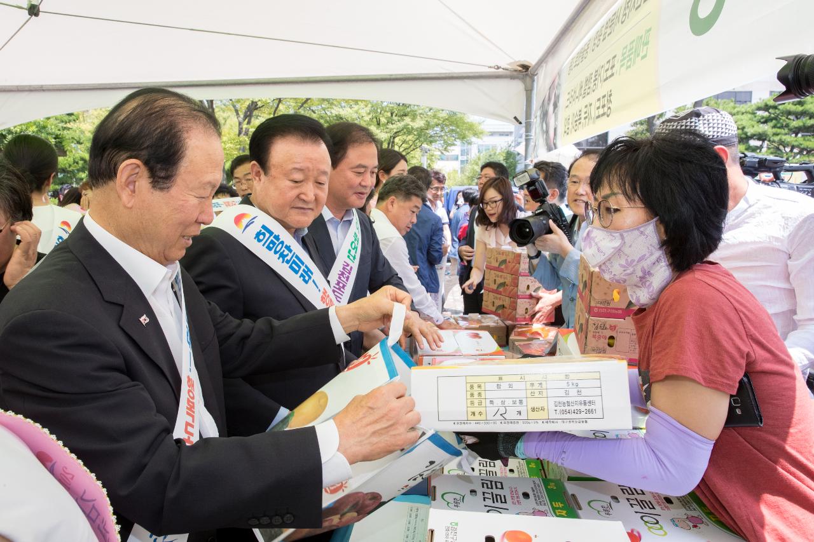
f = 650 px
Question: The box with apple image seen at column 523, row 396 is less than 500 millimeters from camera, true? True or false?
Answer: False.

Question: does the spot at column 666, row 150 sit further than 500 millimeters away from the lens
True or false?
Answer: True.

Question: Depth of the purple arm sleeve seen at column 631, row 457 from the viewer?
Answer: Somewhere near 1083 millimeters.

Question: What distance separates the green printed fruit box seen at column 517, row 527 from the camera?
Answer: 1006 millimeters from the camera.

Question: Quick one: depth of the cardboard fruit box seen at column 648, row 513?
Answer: 1152 millimeters, roughly.

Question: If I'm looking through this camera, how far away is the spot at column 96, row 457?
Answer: That's 937 millimeters.

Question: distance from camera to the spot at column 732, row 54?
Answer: Maybe 1343 millimeters.

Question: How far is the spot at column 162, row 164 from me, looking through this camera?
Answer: Close to 1099 millimeters.

